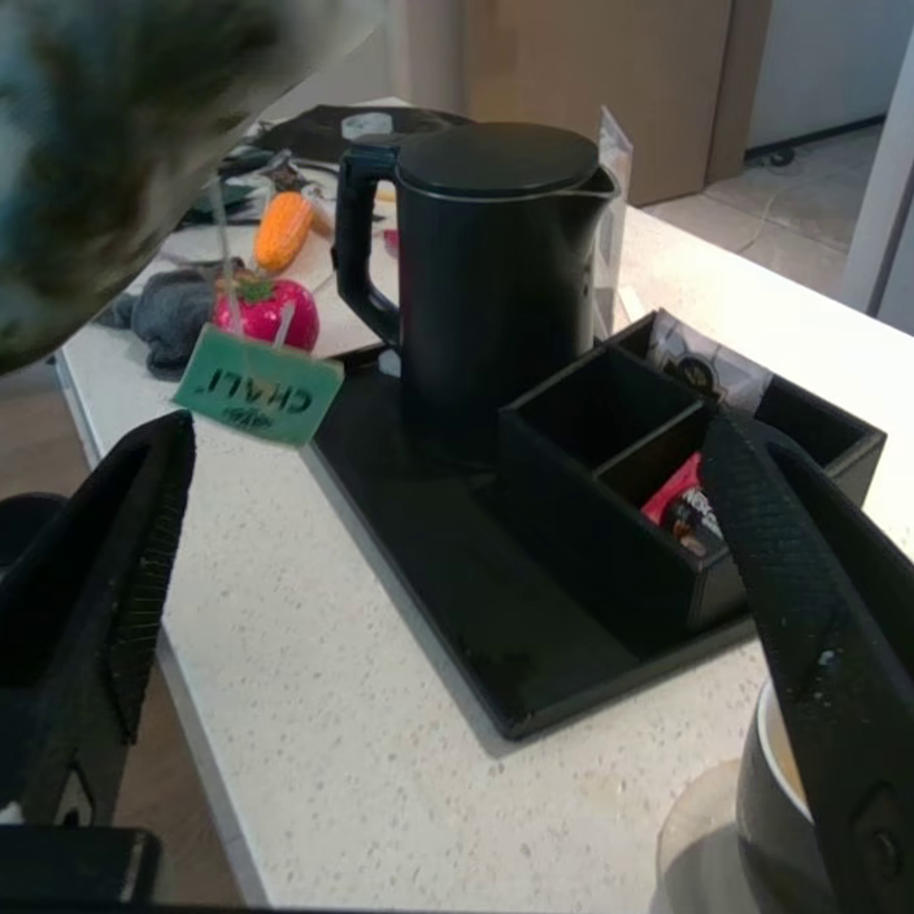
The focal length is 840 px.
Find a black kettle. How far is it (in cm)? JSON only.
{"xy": [503, 183], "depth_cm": 46.0}
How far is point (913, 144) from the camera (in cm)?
141.9
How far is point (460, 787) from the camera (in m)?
0.38
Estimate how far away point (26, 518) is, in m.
1.40
